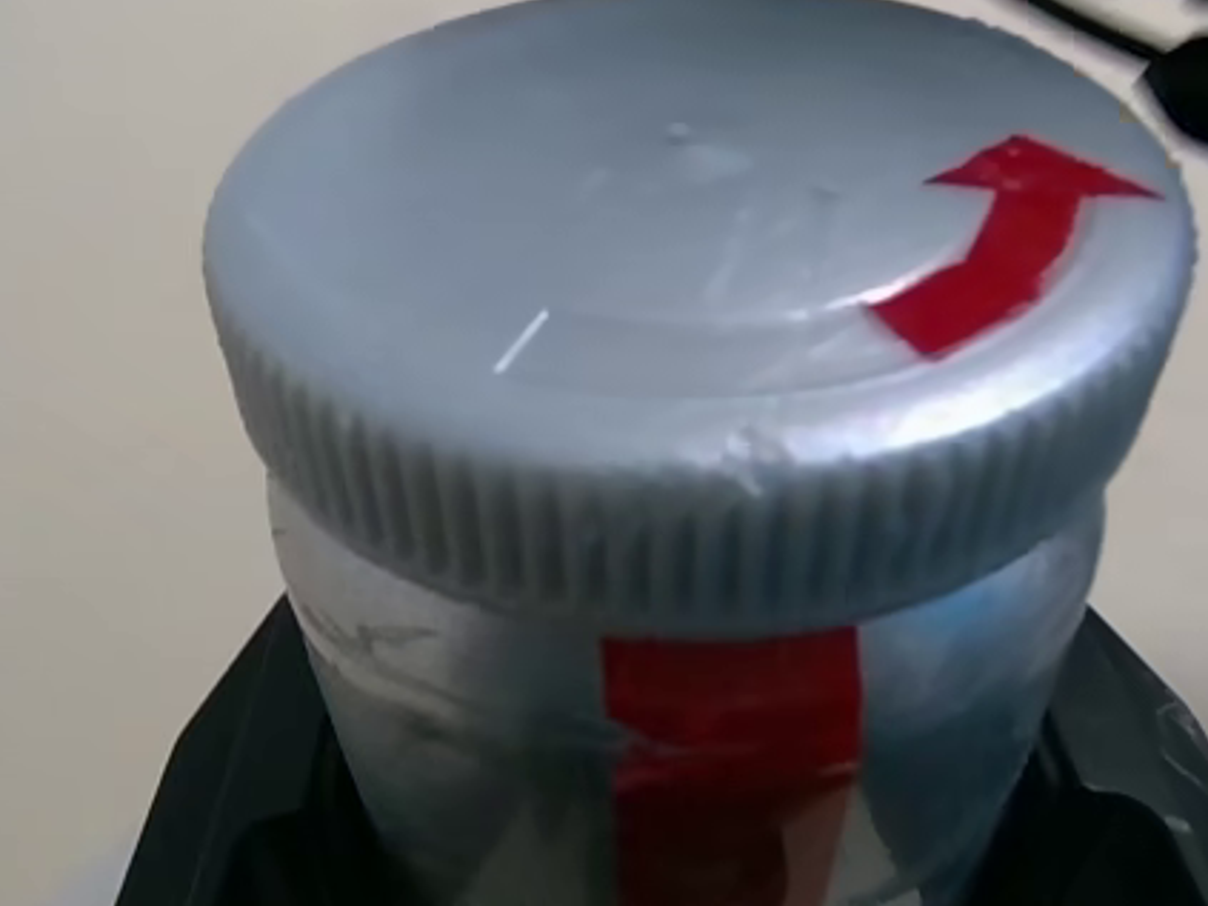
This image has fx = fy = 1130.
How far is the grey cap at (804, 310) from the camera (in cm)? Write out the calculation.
True size ≈ 5.4 cm
Opposite edges: (215, 310), (1180, 310)
Apparent size = 1180 - 215 = 965 px
Distance from the camera = focal length * true size / apparent size = 1130 * 5.4 / 965 = 6.3 cm
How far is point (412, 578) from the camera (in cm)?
6.2
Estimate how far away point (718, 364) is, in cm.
5.8
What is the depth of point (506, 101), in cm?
7.6
